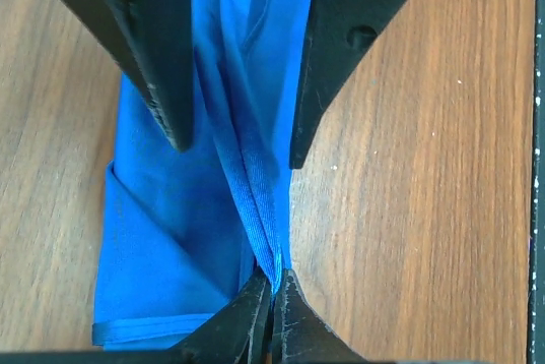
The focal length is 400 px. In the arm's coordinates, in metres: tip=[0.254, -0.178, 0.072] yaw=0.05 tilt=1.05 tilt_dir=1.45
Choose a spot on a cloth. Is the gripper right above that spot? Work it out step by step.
Cloth: pixel (192, 217)
Going straight down, the gripper lands at: (247, 280)
Gap right in the image ~ -0.030 m
Gap up in the image ~ 0.030 m
Image right, in the arm's axes = (cos(yaw), sin(yaw)) = (cos(0.05), sin(0.05)) = (0.999, 0.050)
Image up, in the arm's axes = (-sin(yaw), cos(yaw)) = (-0.050, 0.999)
Move = gap right * image right + gap up * image up = -0.030 * (0.999, 0.050) + 0.030 * (-0.050, 0.999) = (-0.031, 0.028) m
Goal = tip + move = (0.254, -0.178) + (-0.031, 0.028) = (0.223, -0.150) m
Length of the move = sqrt((-0.031)**2 + 0.028**2) = 0.042 m
Lined up (within 0.02 m)? 0.042 >= 0.02, so no
